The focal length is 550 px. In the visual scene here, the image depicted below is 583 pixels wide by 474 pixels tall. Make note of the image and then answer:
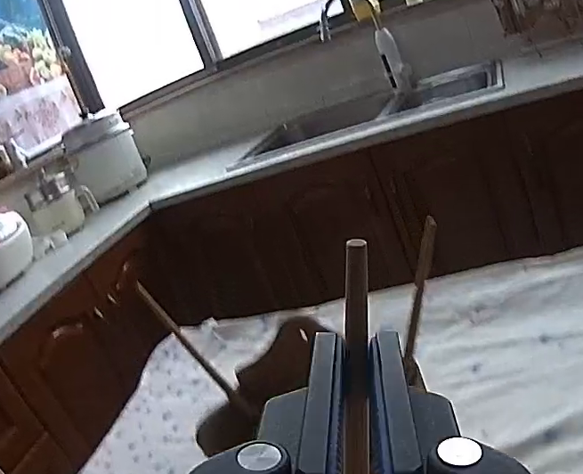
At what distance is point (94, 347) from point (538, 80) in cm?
123.4

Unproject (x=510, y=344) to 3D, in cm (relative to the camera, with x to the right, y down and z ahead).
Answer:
(20.3, 10.3, 47.8)

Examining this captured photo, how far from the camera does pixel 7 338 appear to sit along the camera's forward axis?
106.8 cm

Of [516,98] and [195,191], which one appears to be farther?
[195,191]

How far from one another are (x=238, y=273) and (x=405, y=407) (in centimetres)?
148.5

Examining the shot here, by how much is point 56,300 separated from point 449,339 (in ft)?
3.268

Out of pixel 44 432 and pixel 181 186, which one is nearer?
pixel 44 432

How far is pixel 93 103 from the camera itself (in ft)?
7.366

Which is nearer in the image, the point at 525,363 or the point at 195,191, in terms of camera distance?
the point at 525,363

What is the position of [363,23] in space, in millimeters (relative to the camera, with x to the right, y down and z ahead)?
(224, -685, 1659)

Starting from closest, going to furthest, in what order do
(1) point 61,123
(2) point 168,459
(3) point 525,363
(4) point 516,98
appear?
1. (3) point 525,363
2. (2) point 168,459
3. (4) point 516,98
4. (1) point 61,123

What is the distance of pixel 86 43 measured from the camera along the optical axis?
2166 mm

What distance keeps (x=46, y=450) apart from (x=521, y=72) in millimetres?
1449

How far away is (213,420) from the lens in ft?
1.163

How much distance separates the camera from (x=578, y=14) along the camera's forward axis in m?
1.264

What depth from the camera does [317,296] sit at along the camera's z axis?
150.0 cm

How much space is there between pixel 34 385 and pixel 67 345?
138 mm

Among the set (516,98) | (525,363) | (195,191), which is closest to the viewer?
(525,363)

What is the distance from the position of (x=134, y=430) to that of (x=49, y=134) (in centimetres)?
175.7

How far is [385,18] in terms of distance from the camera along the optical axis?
163.1 cm

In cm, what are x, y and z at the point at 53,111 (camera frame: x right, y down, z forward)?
(-99.9, -50.2, 208.8)

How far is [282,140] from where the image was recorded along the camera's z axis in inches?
65.84

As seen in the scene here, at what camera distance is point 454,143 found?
1.193 metres
